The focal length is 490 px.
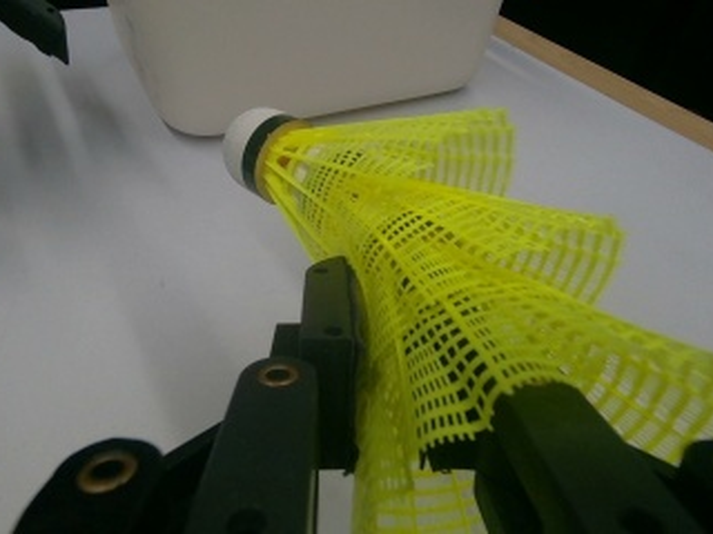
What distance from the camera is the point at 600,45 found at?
1.324 metres

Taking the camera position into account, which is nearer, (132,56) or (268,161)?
(268,161)

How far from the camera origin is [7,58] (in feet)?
1.092

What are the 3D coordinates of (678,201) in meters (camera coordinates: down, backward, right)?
(-0.041, -0.308, 0.200)

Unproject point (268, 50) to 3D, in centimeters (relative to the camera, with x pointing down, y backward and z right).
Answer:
(-12.2, -26.9, -4.9)

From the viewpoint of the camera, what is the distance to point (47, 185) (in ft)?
0.822

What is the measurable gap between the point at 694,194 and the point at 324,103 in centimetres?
24.3

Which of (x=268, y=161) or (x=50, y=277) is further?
(x=50, y=277)

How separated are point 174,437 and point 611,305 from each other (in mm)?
205

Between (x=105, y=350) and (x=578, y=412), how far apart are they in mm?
180

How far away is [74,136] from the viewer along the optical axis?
282 millimetres

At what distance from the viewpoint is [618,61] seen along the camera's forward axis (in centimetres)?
132.2

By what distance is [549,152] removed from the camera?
33.2 cm

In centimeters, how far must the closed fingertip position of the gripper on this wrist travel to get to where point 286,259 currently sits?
12.9

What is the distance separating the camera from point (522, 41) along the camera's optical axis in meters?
0.503

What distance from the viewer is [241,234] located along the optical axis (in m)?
0.243

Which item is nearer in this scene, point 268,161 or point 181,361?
point 268,161

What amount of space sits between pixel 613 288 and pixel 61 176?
0.974ft

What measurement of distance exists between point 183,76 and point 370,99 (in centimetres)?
12.6

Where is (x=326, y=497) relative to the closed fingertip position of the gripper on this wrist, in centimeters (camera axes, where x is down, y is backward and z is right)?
(7.1, -5.0, -1.4)

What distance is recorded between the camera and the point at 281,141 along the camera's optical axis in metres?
0.165

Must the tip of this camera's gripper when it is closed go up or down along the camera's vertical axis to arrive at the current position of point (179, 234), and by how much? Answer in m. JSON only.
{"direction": "up", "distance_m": 0.023}

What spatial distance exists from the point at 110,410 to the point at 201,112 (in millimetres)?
178

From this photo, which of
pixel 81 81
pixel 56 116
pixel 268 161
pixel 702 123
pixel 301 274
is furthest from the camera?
pixel 702 123

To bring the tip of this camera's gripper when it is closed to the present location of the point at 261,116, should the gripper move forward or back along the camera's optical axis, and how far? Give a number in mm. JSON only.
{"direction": "forward", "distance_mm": 59}

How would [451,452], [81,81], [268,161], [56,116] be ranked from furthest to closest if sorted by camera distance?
1. [81,81]
2. [56,116]
3. [268,161]
4. [451,452]

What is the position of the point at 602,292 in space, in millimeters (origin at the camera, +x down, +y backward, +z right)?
(13, -245, 122)
